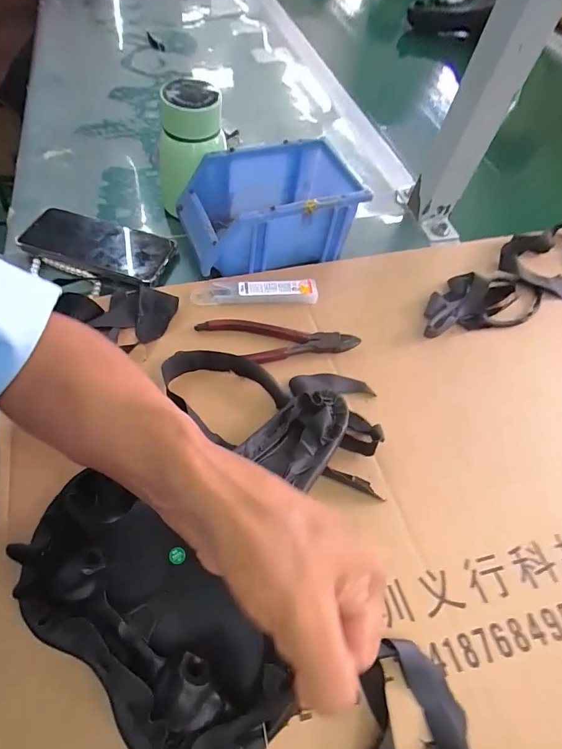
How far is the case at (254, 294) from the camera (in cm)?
38.0
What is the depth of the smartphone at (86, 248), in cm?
41.9
